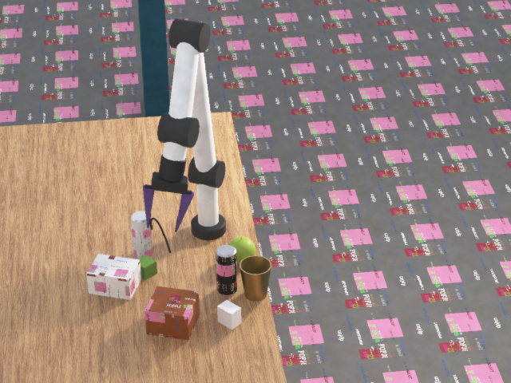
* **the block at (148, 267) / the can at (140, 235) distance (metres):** 0.09
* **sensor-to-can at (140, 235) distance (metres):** 3.46
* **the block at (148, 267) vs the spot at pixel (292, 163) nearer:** block at (148, 267)
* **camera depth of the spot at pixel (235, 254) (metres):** 3.32
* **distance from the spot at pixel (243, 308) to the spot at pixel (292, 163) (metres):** 2.28
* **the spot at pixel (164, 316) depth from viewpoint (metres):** 3.20
